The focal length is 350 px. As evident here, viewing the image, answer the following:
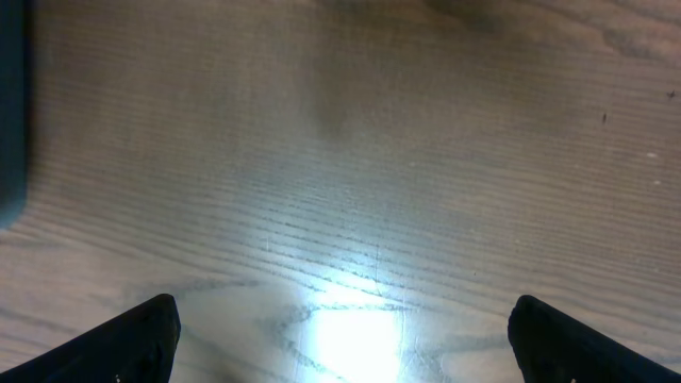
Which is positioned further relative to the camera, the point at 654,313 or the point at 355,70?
the point at 654,313

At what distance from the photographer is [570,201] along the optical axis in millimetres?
217

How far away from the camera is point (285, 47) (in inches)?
8.17

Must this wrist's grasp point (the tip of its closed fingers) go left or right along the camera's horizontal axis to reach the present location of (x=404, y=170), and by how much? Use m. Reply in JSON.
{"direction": "right", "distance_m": 0.040}

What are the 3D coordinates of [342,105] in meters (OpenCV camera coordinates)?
(-0.001, -0.053, 0.213)

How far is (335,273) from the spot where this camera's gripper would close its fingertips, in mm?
143

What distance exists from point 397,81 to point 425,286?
0.136m

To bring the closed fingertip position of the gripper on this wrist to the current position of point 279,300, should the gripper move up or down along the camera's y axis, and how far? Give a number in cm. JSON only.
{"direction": "down", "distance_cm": 4.3}

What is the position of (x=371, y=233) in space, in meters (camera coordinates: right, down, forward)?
(0.019, 0.027, 0.229)

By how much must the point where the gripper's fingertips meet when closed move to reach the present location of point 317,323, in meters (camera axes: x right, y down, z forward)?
(-0.017, 0.060, 0.150)

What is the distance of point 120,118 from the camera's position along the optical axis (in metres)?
0.223

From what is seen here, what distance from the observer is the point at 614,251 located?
22.3 cm

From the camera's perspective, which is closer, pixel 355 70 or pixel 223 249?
pixel 355 70

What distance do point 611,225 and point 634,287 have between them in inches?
1.91

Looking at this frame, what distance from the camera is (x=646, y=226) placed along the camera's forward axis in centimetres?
21.8

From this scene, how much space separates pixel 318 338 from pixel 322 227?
3.33 inches

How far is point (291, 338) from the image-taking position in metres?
0.250

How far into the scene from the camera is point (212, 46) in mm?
210

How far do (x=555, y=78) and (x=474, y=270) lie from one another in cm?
12.9

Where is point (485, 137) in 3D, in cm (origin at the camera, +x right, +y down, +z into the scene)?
(8.8, -3.4, 21.2)

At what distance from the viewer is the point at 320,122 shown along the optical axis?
216mm

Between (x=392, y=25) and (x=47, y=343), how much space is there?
339 millimetres

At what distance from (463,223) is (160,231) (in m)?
0.205

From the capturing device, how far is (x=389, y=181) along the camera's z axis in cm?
22.1
